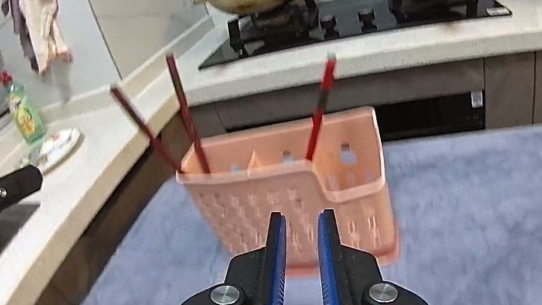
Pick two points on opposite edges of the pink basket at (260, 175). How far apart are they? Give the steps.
Actual size ≈ 14.9 cm
Opposite edges: (272, 125), (298, 269)
Size in pixels = √((298 − 272)² + (269 − 125)²) = 146 px
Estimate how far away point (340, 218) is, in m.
0.315
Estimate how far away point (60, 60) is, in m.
0.813
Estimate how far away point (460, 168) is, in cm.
42.5
